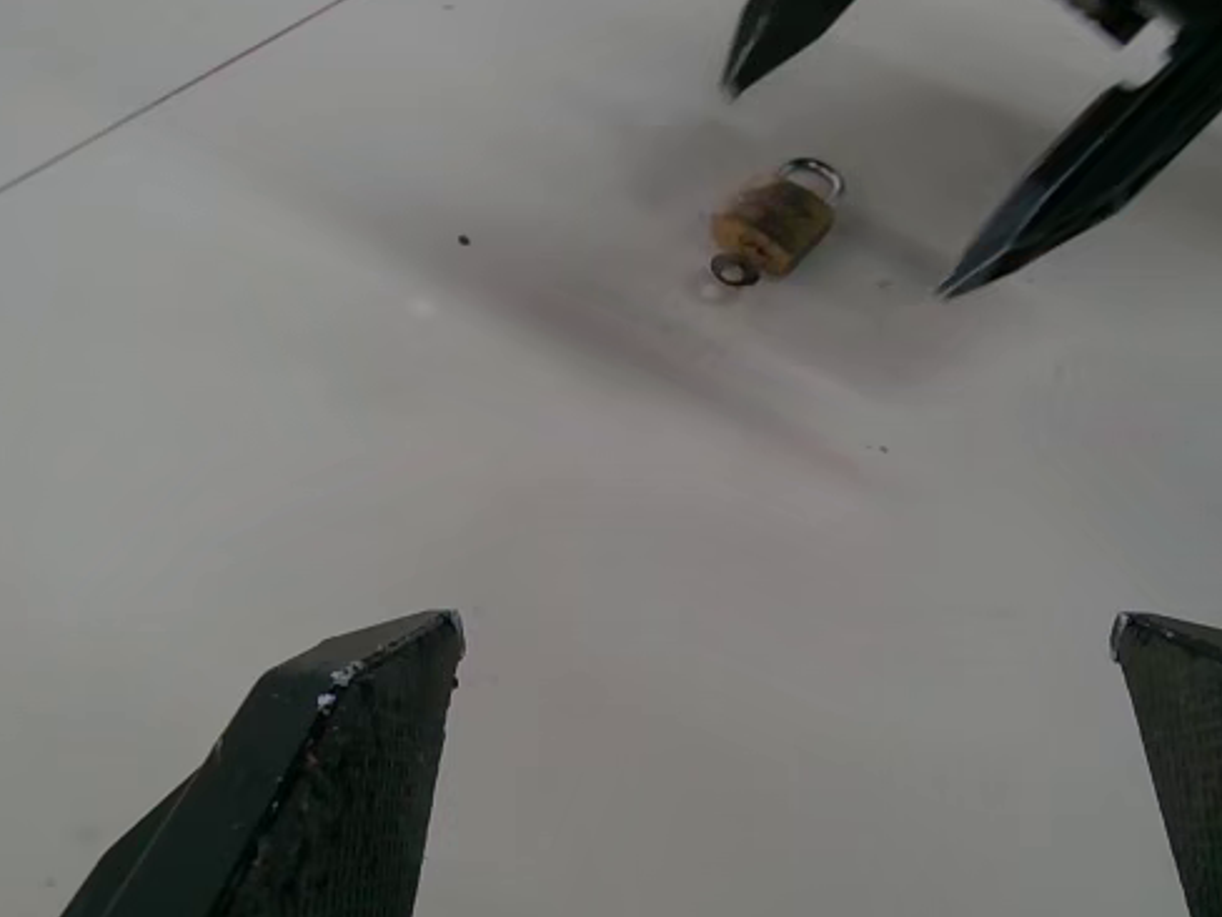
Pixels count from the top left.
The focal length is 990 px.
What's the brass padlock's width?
23 mm
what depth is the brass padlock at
243 mm
